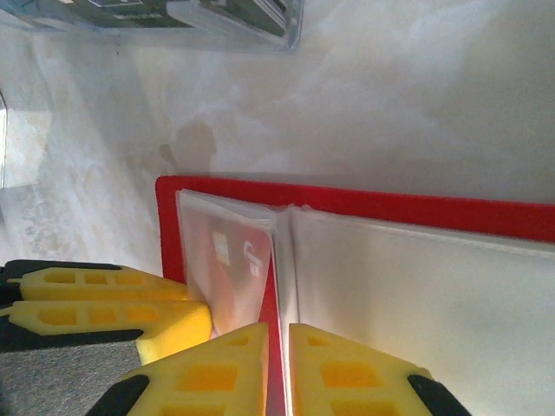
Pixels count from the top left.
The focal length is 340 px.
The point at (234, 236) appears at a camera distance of 0.11 m.
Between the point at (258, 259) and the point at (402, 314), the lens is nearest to the point at (402, 314).
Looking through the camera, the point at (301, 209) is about 0.10 m away.
